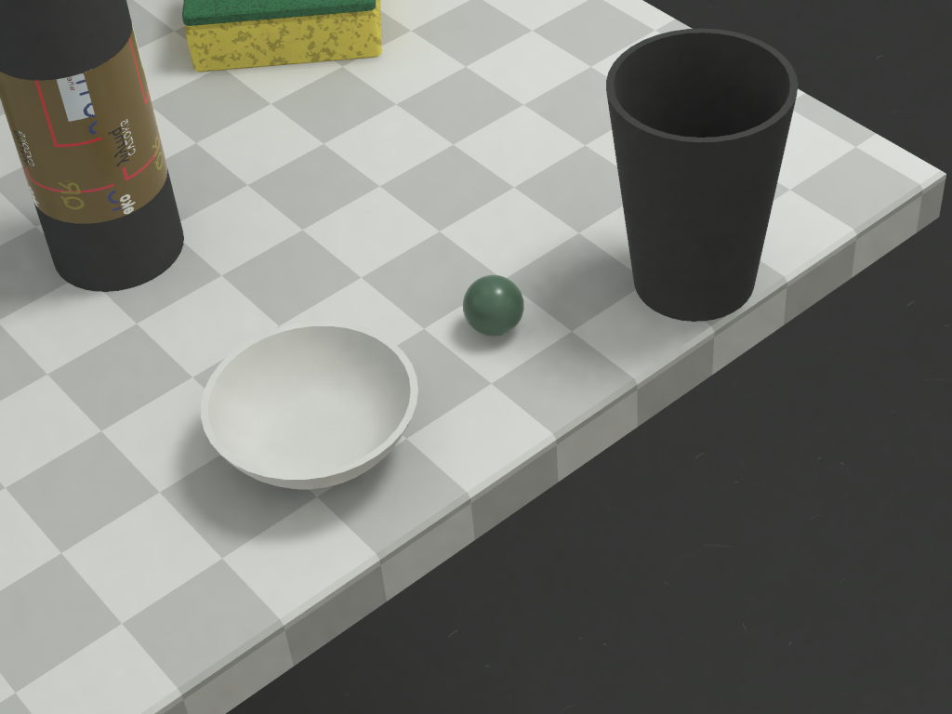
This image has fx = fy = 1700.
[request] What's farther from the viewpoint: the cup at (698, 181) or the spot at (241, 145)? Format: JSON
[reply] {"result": "spot at (241, 145)"}
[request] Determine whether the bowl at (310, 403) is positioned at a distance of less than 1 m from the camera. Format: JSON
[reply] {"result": true}
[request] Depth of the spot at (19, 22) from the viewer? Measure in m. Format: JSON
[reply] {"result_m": 0.658}
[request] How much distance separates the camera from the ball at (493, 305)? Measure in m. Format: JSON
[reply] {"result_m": 0.703}
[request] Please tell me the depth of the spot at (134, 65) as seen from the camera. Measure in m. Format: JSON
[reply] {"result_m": 0.700}
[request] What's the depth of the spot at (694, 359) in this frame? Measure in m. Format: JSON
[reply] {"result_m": 0.719}
